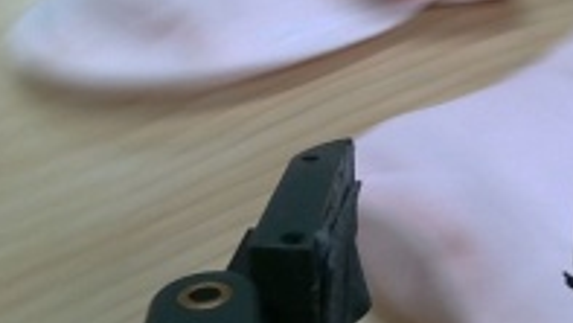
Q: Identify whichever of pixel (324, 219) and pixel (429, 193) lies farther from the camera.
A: pixel (429, 193)
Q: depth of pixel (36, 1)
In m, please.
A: 0.196
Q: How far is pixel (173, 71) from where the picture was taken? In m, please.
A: 0.184
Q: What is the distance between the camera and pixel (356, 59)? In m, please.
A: 0.201
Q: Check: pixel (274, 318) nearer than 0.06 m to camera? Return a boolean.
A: false
